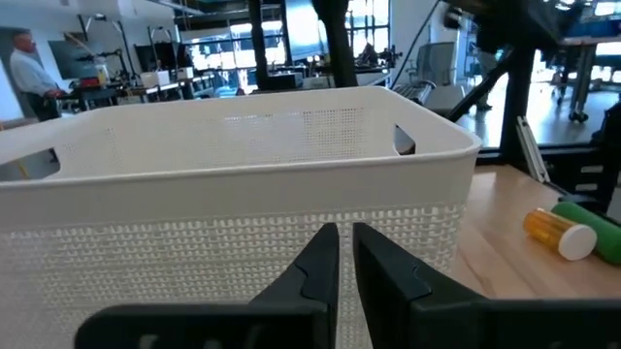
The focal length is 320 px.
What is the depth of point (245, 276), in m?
0.161
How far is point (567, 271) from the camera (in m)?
0.364
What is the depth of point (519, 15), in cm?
35.9
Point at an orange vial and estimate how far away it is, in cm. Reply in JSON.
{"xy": [568, 237], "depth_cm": 37.9}
